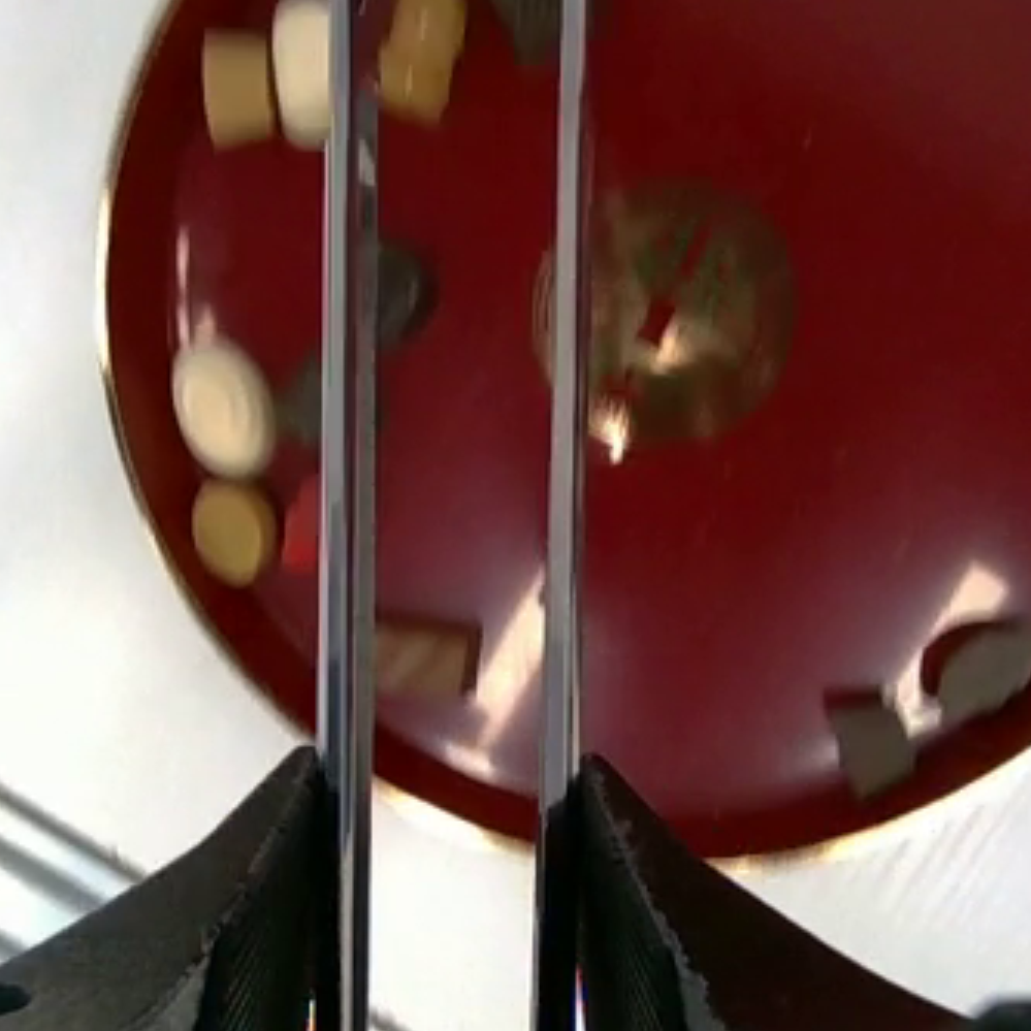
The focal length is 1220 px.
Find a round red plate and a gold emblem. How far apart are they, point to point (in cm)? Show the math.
Round red plate: pixel (921, 109), depth ≈ 31.0 cm
Gold emblem: pixel (688, 277), depth ≈ 32.5 cm
Offset in the image plane ≈ 7.0 cm
Depth offset = 32.5 - 31.0 = 1.5 cm
Straight-line distance = √(offset in the image plane² + depth offset²) = √(7.0² + 1.5²) = 7.2 cm
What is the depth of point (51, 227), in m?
0.35
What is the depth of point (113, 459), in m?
0.36
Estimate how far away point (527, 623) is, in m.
0.35
